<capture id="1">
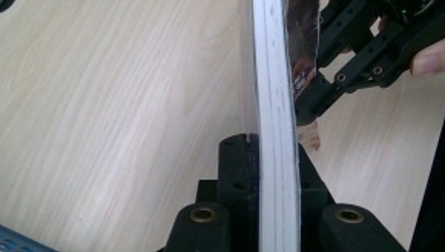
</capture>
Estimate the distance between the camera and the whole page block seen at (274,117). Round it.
3 inches

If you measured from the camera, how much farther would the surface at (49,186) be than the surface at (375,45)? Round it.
5 inches

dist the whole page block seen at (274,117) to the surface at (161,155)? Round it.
11 inches

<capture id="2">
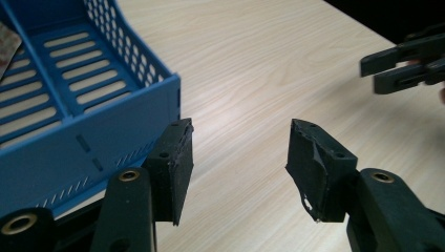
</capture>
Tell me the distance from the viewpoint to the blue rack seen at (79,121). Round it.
6 inches

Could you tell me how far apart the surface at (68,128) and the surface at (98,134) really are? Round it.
1 inch

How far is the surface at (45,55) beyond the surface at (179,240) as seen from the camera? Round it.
4 inches

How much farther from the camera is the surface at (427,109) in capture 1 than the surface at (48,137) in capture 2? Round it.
7 inches

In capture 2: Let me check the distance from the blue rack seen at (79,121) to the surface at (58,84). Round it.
7 inches

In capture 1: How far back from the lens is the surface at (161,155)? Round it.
13 inches

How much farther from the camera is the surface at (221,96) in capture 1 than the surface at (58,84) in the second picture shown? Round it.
3 inches

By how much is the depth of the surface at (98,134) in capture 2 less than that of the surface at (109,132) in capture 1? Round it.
7 inches

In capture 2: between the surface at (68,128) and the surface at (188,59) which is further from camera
the surface at (188,59)

